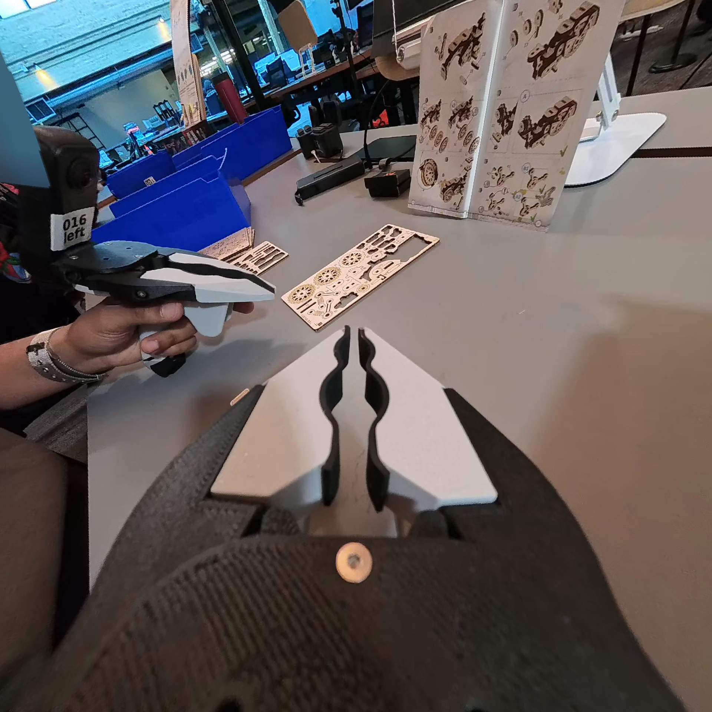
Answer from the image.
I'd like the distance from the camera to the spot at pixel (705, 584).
~4.3 inches
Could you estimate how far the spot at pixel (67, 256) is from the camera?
~9.2 inches
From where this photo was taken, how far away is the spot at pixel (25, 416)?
~13.4 inches
